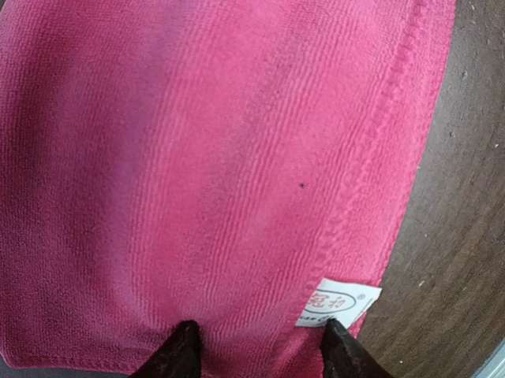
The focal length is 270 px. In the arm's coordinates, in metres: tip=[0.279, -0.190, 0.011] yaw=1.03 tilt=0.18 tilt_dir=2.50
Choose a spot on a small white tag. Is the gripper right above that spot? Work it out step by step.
Small white tag: at (341, 301)
Going straight down, the gripper lands at: (261, 334)
Gap right in the image ≈ 0.028 m
Gap up in the image ≈ 0.015 m
Image right, in the arm's axes = (cos(yaw), sin(yaw)) = (cos(1.03), sin(1.03)) = (0.515, 0.857)
Image up, in the arm's axes = (-sin(yaw), cos(yaw)) = (-0.857, 0.515)
Move = gap right · image right + gap up · image up = 0.028 · (0.515, 0.857) + 0.015 · (-0.857, 0.515) = (0.002, 0.032) m
New position = tip + move = (0.279, -0.190) + (0.002, 0.032) = (0.281, -0.158) m
Length of the move = √(0.002² + 0.032²) = 0.032 m
Lined up (within 0.02 m)? 0.032 ≥ 0.02, so no
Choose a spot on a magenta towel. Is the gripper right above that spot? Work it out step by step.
Magenta towel: at (209, 157)
Going straight down, the gripper lands at: (261, 334)
Gap right in the image ≈ -0.017 m
Gap up in the image ≈ 0.067 m
Image right, in the arm's axes = (cos(yaw), sin(yaw)) = (cos(1.03), sin(1.03)) = (0.515, 0.857)
Image up, in the arm's axes = (-sin(yaw), cos(yaw)) = (-0.857, 0.515)
Move = gap right · image right + gap up · image up = -0.017 · (0.515, 0.857) + 0.067 · (-0.857, 0.515) = (-0.066, 0.020) m
New position = tip + move = (0.279, -0.190) + (-0.066, 0.020) = (0.213, -0.170) m
Length of the move = √((-0.066)² + 0.020²) = 0.069 m
Lined up (within 0.02 m)? 0.069 ≥ 0.02, so no
